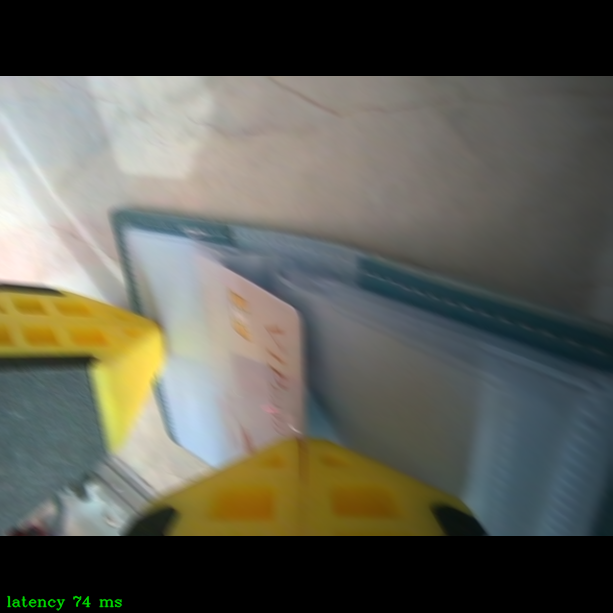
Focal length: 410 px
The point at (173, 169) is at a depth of 11.6 cm.
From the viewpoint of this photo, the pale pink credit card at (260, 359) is 10.6 cm away.
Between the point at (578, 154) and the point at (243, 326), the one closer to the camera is the point at (578, 154).
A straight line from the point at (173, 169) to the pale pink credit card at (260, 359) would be 6.0 cm long.
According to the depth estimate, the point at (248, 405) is 11.9 cm from the camera.
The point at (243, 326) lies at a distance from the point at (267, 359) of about 1.1 cm.
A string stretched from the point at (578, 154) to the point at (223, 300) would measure 8.3 cm.
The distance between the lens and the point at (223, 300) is 11.2 cm.
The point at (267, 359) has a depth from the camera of 10.4 cm.
